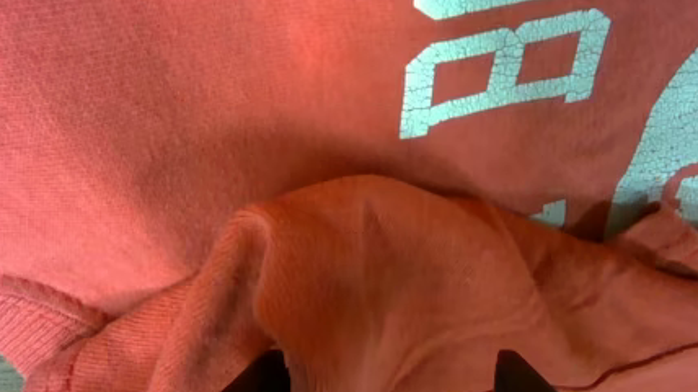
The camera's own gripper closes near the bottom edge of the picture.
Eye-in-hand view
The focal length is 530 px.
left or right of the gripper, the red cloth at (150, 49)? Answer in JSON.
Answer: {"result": "left"}
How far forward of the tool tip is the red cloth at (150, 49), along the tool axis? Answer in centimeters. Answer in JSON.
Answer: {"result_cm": 1.8}
